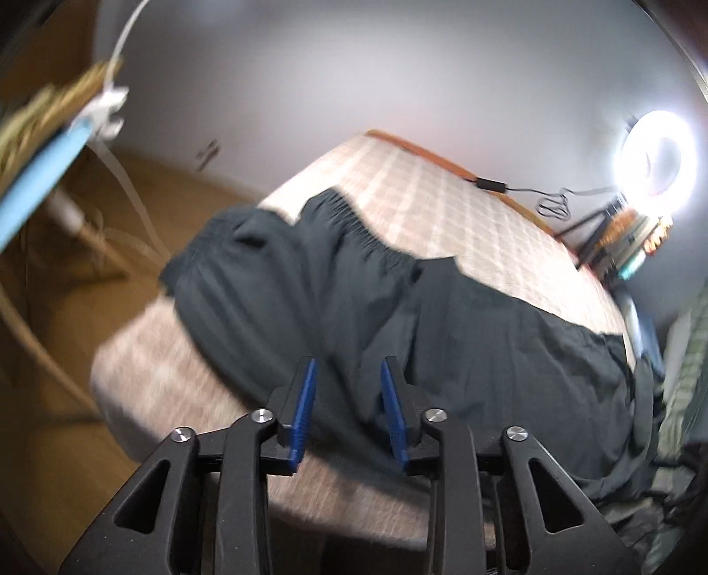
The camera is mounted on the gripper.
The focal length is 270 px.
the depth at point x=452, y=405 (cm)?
16.0cm

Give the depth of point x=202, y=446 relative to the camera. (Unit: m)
0.062m

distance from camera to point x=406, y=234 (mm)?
277mm

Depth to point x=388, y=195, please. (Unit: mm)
316mm

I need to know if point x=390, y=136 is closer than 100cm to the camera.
yes

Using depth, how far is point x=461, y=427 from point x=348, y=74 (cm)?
58.9cm

